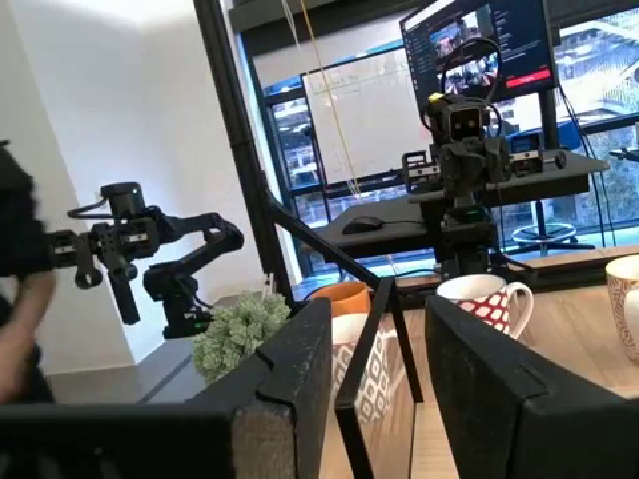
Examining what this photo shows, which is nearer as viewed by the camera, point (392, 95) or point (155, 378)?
point (155, 378)

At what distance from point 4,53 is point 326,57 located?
6.644 feet

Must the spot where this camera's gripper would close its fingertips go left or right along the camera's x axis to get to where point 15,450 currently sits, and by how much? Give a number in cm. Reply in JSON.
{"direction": "left", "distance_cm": 4.1}

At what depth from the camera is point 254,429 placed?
0.039 metres

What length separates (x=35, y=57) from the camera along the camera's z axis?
2359mm

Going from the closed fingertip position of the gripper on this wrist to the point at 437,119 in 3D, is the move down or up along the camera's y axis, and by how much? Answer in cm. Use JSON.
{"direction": "up", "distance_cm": 19.8}

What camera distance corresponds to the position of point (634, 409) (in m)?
0.040

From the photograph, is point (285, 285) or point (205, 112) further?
point (205, 112)

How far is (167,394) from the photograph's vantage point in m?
2.567

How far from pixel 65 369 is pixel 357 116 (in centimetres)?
275.7

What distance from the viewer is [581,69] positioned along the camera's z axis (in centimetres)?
313.0

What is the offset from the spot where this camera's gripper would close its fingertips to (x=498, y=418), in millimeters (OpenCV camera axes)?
(12, 10, -42)

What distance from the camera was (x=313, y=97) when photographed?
339.9cm

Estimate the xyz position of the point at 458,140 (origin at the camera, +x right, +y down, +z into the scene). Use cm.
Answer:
(19.6, -13.9, 59.9)

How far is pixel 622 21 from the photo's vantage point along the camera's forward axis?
2.985m

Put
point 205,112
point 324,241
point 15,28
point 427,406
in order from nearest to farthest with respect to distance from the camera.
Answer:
point 427,406 < point 324,241 < point 15,28 < point 205,112

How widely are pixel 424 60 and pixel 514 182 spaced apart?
0.522m

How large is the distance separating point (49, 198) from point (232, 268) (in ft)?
4.671

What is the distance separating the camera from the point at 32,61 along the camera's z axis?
2352 mm

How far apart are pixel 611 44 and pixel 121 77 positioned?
343.2cm

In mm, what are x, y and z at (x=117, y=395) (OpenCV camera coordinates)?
(-1221, 949, 2671)

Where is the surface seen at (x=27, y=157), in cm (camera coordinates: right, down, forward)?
(-165.6, -46.5, 252.1)

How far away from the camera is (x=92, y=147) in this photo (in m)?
2.631

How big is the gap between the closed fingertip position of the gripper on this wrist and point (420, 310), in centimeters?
67.8

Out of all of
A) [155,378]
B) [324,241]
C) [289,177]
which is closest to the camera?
[324,241]

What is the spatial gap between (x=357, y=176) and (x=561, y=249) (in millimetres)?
1653
